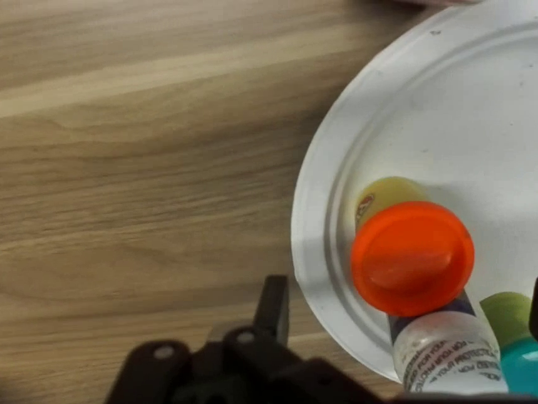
<question>The orange lid at (413, 245) width, in mm? Digits only.</question>
<answer>49</answer>
<question>What's the distance from my viewpoint to the orange lid at (413, 245), in mm? Digits only.</question>
<answer>180</answer>
